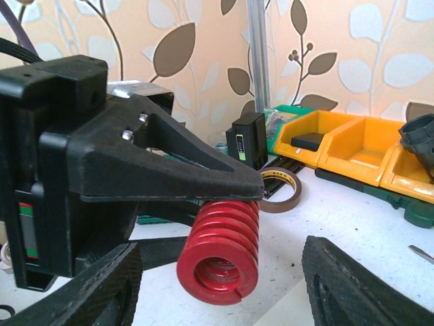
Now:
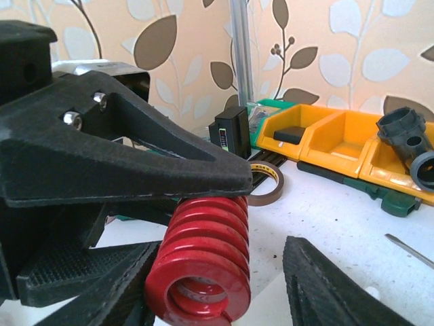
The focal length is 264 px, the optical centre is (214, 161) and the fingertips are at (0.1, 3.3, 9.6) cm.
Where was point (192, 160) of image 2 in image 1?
[216, 170]
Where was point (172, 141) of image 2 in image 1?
[198, 154]
